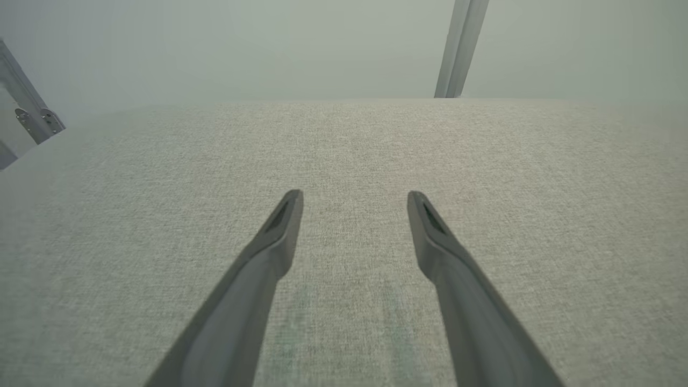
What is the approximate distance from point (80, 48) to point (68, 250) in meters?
0.637

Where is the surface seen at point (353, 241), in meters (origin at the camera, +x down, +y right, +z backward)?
(0.036, 0.005, -0.165)

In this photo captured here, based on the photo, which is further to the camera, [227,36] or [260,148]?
[227,36]

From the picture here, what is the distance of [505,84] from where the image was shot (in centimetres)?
65.0

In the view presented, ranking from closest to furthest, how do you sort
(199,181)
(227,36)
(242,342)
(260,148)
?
(242,342) < (199,181) < (260,148) < (227,36)

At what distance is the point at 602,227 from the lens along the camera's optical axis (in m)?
0.174

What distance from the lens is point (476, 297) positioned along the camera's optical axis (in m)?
0.064

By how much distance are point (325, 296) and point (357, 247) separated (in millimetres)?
35

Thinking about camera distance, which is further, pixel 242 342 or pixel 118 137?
pixel 118 137

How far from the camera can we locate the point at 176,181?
0.207 metres

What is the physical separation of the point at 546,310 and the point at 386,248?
0.294 ft

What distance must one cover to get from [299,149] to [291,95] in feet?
1.445

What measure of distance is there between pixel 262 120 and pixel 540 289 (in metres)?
0.279

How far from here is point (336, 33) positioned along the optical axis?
551 mm

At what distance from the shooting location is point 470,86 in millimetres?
656

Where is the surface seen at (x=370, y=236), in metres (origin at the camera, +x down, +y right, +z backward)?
(0.034, 0.015, -0.168)

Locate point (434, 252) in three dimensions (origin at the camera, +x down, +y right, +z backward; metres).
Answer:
(0.021, 0.027, -0.080)

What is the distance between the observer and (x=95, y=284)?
0.468 feet

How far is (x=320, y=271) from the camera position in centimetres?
15.0

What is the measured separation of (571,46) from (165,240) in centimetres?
84.3

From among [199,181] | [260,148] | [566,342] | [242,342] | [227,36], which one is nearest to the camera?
[242,342]

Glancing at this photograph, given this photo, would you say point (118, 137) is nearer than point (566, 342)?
No

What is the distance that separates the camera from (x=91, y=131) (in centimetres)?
28.6
